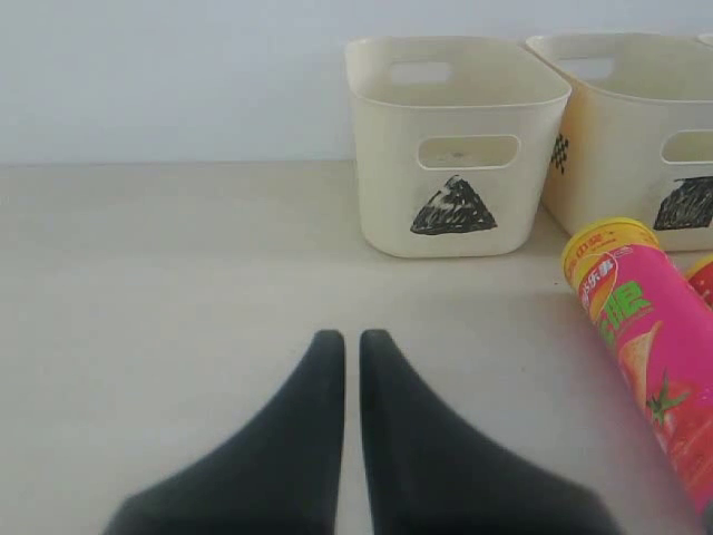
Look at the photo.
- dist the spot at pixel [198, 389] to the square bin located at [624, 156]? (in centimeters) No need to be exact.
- 36 cm
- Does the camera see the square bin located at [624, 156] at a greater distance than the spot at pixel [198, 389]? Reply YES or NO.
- YES
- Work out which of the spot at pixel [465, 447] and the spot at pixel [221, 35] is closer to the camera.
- the spot at pixel [465, 447]
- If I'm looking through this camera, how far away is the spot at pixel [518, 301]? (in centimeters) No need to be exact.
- 43 cm
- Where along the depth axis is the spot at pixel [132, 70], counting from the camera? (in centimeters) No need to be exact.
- 62 cm
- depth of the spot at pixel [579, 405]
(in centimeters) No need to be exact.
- 34 cm
